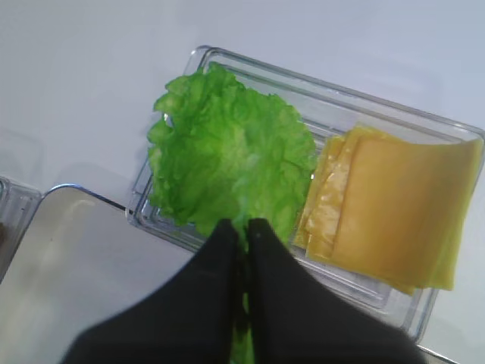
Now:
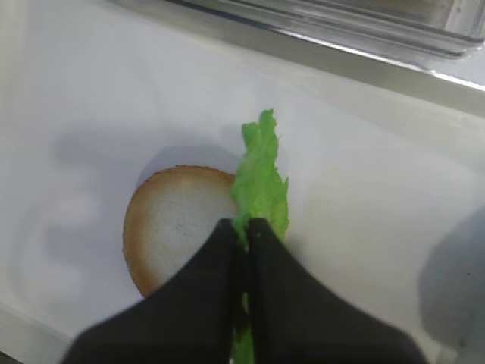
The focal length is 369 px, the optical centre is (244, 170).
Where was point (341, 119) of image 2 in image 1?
hidden
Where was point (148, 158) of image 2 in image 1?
hidden
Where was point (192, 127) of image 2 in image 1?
hidden
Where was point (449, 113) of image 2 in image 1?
hidden
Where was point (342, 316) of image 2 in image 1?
on the gripper
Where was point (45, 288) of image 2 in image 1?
out of view
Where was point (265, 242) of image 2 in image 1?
on the gripper
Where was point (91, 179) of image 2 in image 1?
out of view
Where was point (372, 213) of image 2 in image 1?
out of view
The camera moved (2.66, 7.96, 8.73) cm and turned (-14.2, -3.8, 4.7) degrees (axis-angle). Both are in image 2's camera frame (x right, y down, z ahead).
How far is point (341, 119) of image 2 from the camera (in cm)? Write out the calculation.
Match in image 1: hidden, so can't triangulate
Depth: about 21.2 cm
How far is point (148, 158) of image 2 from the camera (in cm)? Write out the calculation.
Match in image 1: hidden, so can't triangulate
Depth: about 24.1 cm
